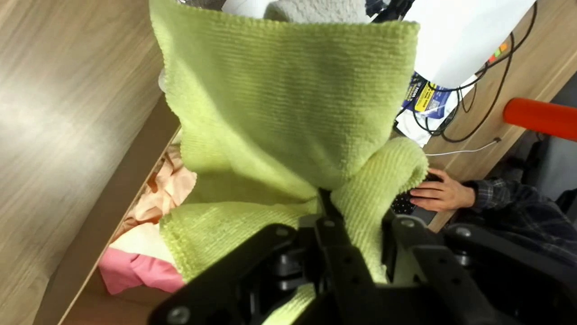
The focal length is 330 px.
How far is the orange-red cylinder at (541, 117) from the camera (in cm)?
83.0
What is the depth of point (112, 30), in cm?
53.2
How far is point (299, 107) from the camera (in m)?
0.145
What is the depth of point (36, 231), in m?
0.601
